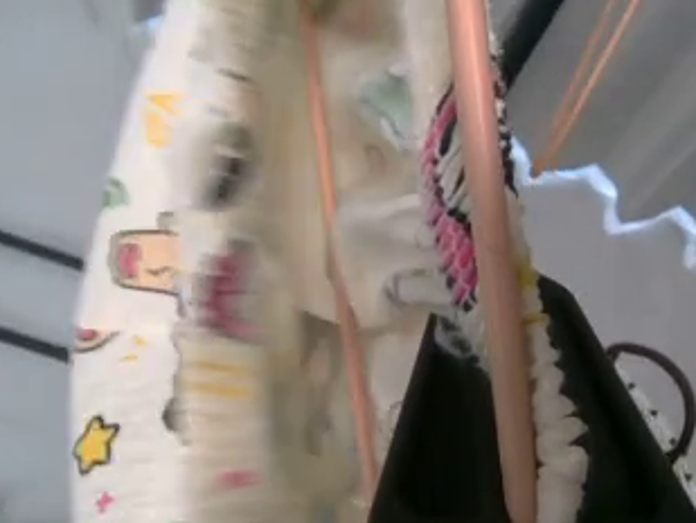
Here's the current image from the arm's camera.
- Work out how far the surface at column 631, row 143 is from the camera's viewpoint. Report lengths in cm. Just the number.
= 135.1
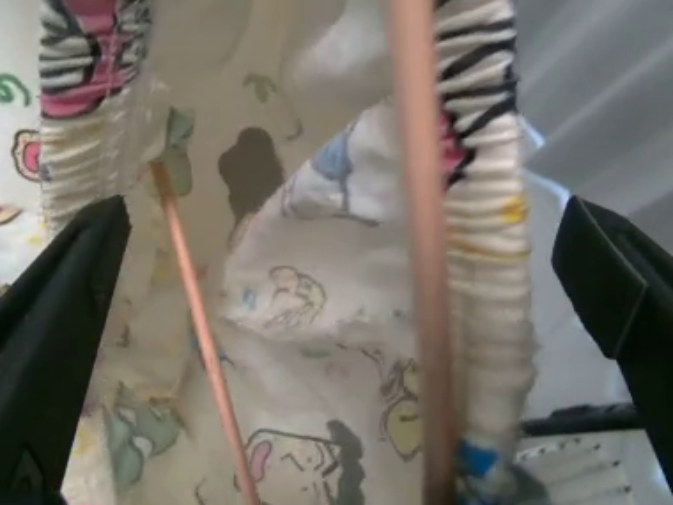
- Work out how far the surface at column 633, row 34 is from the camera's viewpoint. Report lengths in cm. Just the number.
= 125.6
